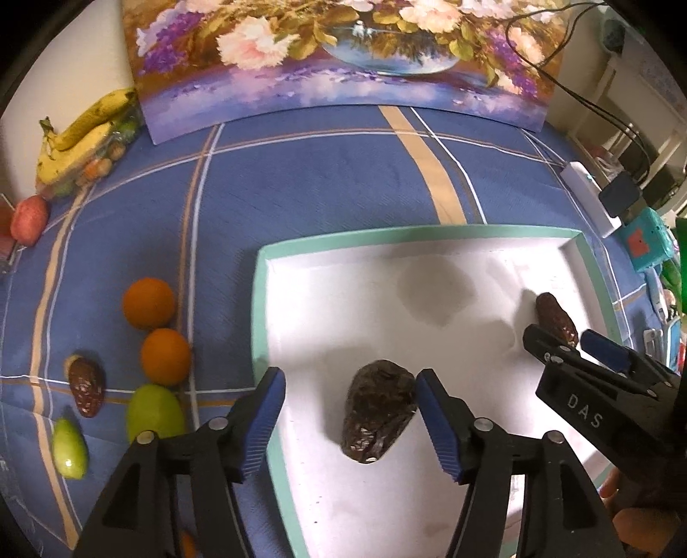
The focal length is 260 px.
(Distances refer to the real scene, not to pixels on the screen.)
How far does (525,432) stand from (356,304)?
155 millimetres

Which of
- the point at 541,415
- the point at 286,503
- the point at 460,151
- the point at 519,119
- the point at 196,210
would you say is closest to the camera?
the point at 286,503

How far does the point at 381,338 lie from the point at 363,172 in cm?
13.9

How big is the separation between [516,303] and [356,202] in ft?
0.49

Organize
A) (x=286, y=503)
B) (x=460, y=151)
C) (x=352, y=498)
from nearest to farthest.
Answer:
1. (x=286, y=503)
2. (x=352, y=498)
3. (x=460, y=151)

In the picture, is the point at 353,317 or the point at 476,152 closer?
the point at 353,317

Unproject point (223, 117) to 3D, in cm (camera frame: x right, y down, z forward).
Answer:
(-14.8, -22.0, 23.1)

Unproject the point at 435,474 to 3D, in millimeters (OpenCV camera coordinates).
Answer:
(54, 106, 131)

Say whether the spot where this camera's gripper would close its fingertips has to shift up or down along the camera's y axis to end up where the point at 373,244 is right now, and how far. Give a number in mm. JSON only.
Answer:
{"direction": "up", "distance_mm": 71}

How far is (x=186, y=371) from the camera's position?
0.14m

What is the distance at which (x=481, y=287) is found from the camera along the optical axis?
178mm

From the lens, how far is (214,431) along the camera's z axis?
0.07m

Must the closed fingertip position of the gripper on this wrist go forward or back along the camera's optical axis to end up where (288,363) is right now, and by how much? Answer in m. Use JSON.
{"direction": "forward", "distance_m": 0.021}

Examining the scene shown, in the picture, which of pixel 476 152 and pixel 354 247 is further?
pixel 476 152

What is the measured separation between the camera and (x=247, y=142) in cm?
21.8

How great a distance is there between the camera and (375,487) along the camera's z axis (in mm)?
127

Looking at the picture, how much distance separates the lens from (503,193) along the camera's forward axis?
211 millimetres

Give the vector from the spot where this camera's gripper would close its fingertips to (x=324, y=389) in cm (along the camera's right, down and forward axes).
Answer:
(-1.3, 1.6, 1.7)

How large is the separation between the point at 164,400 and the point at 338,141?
9.99 inches

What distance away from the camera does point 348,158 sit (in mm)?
210

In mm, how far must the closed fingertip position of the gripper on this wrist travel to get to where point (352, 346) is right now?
28

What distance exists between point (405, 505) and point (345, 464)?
4.8 cm

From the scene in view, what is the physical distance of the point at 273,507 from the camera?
120 mm

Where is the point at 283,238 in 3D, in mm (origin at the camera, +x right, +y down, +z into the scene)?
(-45, -45, 179)

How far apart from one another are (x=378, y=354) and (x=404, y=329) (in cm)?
2.3

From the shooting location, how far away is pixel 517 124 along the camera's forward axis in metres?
0.28

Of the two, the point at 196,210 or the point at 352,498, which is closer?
the point at 352,498
